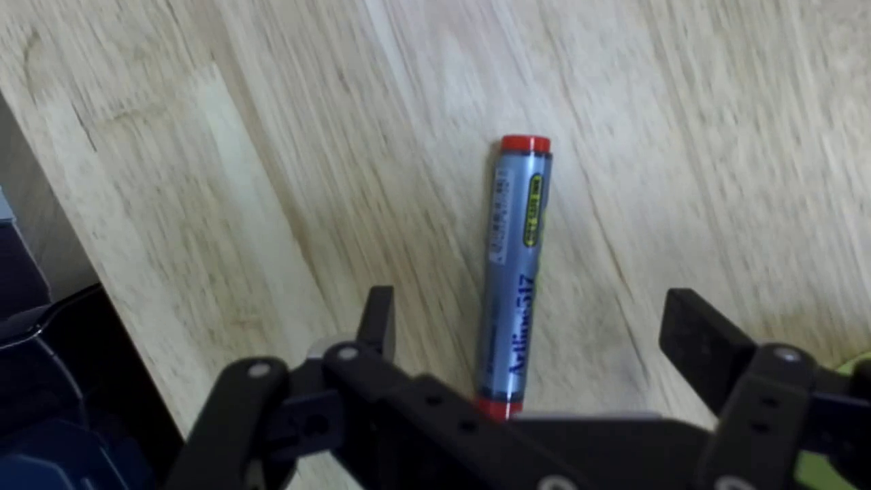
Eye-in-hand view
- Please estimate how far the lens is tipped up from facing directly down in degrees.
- about 8°
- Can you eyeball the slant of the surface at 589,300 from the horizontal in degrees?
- about 0°
